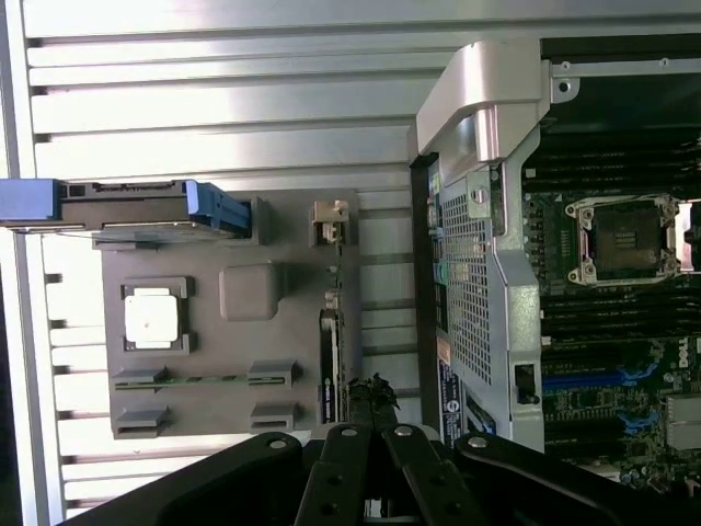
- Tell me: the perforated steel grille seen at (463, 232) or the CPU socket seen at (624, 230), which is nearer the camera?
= perforated steel grille
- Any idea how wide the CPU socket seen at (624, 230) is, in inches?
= 3.2
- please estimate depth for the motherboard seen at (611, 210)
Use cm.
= 36.0
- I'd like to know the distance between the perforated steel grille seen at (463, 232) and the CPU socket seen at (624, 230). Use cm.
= 18.4
